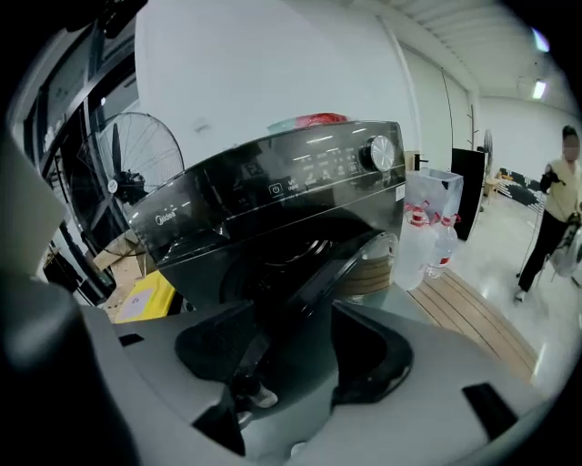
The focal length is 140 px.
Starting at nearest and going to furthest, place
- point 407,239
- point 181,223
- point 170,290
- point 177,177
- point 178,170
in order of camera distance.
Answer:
point 177,177
point 181,223
point 170,290
point 178,170
point 407,239

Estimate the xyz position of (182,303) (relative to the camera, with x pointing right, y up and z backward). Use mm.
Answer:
(-474, -296, -464)

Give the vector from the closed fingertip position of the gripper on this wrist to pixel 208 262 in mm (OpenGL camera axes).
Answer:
(-143, 3, -116)

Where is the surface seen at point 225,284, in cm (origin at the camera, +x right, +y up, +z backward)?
(-13.4, -10.0, -25.4)

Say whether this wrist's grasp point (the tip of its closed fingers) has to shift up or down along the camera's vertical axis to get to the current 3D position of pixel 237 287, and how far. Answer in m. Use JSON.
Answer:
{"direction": "down", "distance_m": 0.057}

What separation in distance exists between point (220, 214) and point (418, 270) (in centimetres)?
100.6

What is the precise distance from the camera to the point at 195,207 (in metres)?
0.18

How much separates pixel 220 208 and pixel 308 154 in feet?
0.49

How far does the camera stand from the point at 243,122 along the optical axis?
26.86 inches

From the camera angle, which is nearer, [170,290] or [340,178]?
[340,178]

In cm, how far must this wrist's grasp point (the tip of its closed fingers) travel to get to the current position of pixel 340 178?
19.2

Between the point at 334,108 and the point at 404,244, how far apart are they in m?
1.00

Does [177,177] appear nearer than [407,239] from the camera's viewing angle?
Yes

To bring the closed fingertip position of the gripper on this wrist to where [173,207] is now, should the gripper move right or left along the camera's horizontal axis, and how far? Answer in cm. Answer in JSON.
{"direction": "left", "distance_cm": 17.6}

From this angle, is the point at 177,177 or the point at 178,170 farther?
the point at 178,170

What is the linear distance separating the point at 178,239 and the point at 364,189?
1.097 feet

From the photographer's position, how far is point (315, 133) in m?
0.17

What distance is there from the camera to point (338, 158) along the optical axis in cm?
19.0

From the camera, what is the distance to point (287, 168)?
18.1 cm

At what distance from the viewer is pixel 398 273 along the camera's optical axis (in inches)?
28.77

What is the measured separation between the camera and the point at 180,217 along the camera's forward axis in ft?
0.59

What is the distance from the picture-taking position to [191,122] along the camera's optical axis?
592mm

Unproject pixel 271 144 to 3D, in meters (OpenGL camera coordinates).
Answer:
(-0.028, 0.121, -0.164)

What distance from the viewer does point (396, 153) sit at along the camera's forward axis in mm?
213

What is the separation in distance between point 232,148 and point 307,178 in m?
0.11

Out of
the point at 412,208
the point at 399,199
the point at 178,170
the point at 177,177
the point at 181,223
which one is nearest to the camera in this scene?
the point at 177,177

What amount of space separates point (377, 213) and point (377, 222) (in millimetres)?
22
